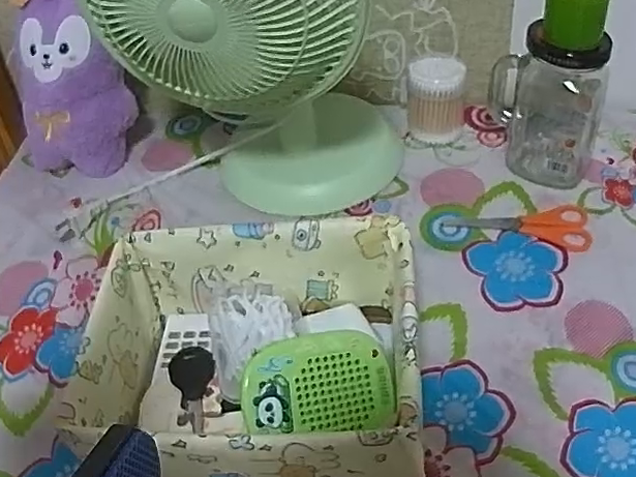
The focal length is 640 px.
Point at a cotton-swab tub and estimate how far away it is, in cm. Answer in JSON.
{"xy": [434, 97], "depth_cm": 57.9}
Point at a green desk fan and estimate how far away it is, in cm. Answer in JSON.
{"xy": [230, 15], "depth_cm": 36.8}
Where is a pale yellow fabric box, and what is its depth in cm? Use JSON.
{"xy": [282, 476], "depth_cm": 32.2}
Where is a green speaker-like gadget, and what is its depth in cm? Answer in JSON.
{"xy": [321, 382], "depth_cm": 36.1}
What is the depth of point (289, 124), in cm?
56.1
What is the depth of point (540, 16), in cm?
60.2
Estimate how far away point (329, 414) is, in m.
0.359
